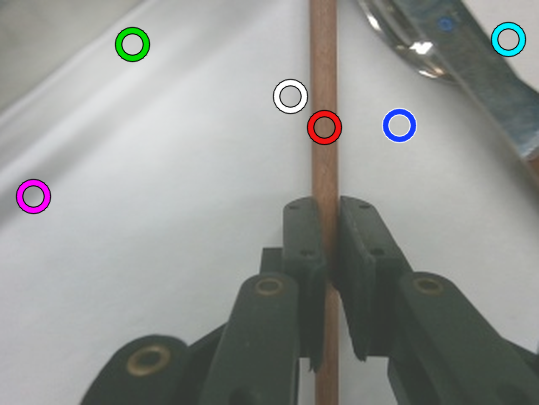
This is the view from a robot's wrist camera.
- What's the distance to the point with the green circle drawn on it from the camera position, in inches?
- Maybe 4.5 inches.
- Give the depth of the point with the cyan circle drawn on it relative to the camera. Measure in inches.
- The point with the cyan circle drawn on it sits about 4.4 inches away.
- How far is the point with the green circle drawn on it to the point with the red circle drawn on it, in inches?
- Close to 2.6 inches.
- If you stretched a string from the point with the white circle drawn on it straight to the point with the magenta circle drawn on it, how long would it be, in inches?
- It's about 3.3 inches.
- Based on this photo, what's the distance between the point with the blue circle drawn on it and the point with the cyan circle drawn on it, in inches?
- I'd say 1.8 inches.
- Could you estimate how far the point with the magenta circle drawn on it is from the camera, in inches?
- Around 4.5 inches.
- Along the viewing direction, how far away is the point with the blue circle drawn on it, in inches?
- Approximately 4.4 inches.
